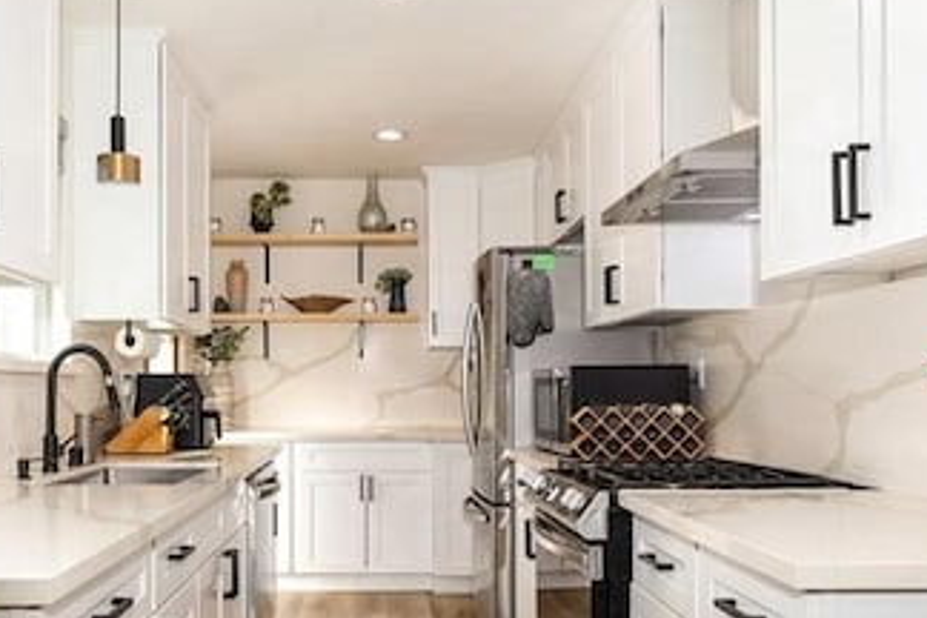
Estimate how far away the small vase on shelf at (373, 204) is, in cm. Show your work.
Endpoints: (368, 176), (386, 232)
Real size ≈ 35.1 cm
Apparent size = √((386 - 368)² + (232 - 176)²) = 59 px
Focal length ≈ 910 px
Distance from the camera = focal length · real size / apparent size = 910 · 35.1 / 59 = 541.4 cm
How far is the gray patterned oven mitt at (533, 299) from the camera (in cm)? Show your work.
Endpoints: (526, 260), (525, 347)
Real size ≈ 36.8 cm
Apparent size = √((526 - 525)² + (347 - 260)²) = 87 px
Distance from the camera = focal length · real size / apparent size = 910 · 36.8 / 87 = 384.9 cm
